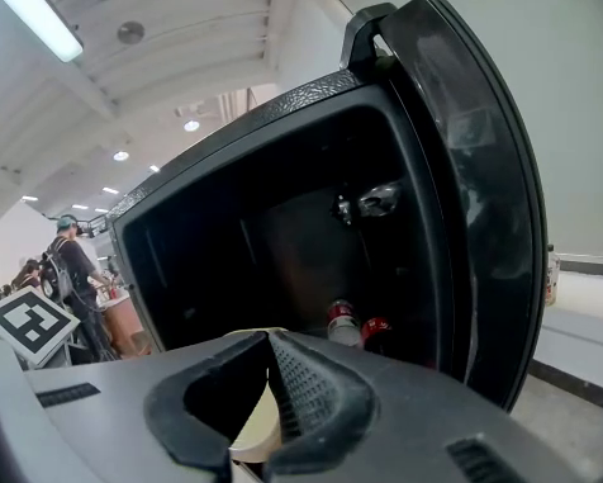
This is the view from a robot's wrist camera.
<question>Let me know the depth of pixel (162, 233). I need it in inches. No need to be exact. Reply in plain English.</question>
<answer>The camera is separated from pixel (162, 233) by 11 in.</answer>
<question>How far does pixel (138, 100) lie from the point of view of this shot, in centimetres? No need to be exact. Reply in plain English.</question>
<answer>From the viewpoint of this photo, pixel (138, 100) is 149 cm away.</answer>
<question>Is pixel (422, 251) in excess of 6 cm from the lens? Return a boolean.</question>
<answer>True</answer>
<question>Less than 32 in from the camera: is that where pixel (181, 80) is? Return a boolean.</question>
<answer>False</answer>
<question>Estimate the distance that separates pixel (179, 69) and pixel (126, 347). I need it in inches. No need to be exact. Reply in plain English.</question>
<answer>Measured in 3D, the distance from pixel (179, 69) to pixel (126, 347) is 129 in.</answer>
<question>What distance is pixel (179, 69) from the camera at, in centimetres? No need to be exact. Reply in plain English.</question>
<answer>From where the picture was taken, pixel (179, 69) is about 150 cm away.</answer>
